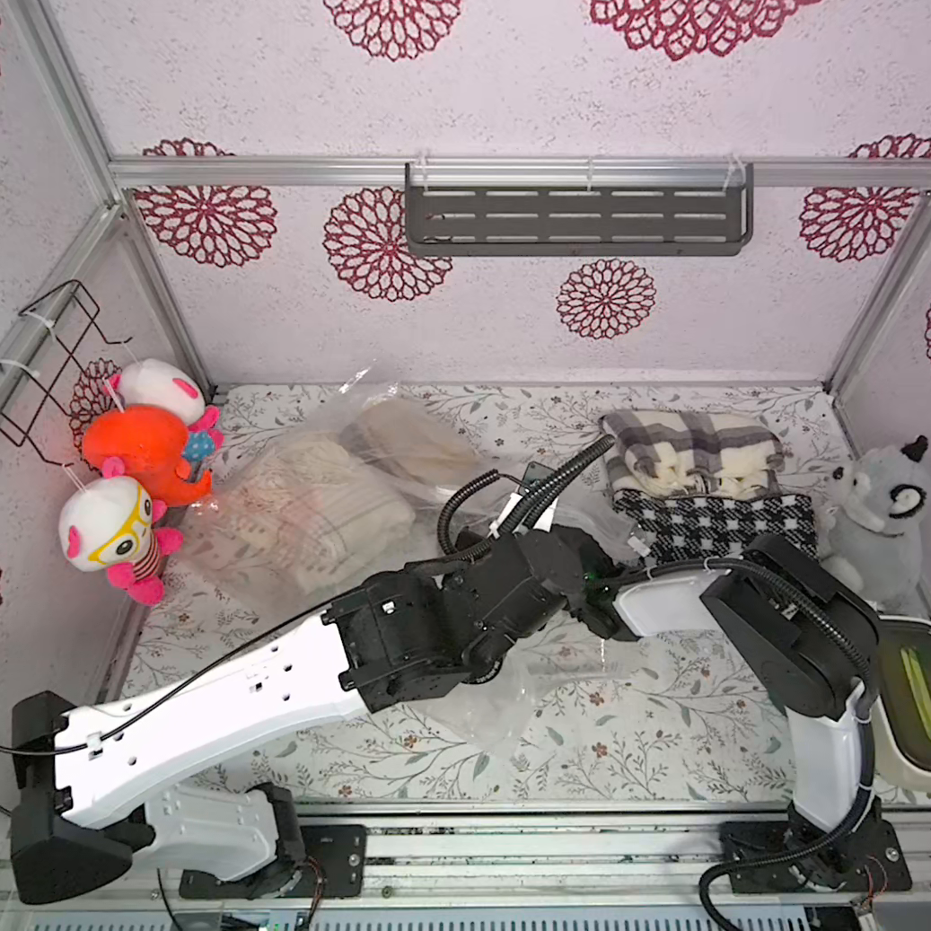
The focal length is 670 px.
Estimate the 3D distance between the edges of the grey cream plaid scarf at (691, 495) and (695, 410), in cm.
15.6
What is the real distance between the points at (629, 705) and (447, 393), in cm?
62.5
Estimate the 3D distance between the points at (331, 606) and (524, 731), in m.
0.492
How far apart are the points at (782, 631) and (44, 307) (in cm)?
88.1
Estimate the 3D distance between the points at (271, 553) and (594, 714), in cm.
50.9
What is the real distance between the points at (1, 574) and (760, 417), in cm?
114.5
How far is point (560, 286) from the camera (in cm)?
112.2
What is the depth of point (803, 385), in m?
1.245
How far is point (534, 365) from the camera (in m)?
1.257
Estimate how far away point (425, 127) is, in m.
0.917
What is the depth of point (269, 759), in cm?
83.0
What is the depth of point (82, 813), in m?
0.392
